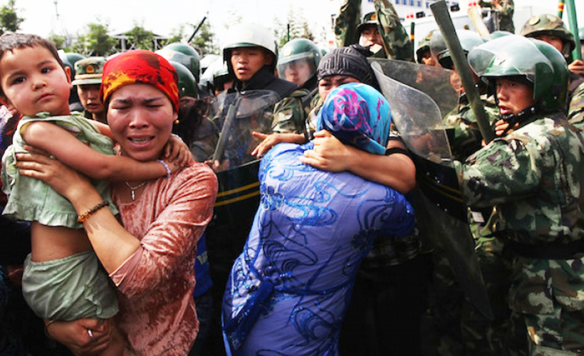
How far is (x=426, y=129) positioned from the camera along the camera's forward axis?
2396mm

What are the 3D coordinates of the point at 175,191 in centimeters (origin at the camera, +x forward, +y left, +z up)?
(194, 46, -5)

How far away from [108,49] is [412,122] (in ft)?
102

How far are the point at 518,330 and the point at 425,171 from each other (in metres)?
1.40

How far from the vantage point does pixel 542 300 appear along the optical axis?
2.70 meters

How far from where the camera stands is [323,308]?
6.95 feet

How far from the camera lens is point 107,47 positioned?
30.1 meters

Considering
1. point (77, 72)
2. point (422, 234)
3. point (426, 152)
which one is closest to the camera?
point (426, 152)

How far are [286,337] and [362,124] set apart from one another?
953mm

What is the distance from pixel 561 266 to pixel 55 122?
8.45 ft

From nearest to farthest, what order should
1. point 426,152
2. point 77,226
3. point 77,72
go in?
point 77,226 → point 426,152 → point 77,72

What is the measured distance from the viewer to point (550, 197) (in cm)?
262

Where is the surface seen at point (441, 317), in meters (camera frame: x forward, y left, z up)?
(3.91, -1.18, -1.10)

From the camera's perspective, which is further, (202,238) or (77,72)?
(77,72)

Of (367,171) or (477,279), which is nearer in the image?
(367,171)

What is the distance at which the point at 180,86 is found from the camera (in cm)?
416

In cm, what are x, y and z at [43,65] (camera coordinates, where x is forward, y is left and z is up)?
(188, 95, 43)

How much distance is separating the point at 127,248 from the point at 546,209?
2135 millimetres

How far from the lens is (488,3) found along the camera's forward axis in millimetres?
7305

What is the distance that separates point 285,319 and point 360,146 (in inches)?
31.4

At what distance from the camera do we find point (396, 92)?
2.55m

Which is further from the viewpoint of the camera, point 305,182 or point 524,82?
point 524,82

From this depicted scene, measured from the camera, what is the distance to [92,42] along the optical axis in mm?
29141
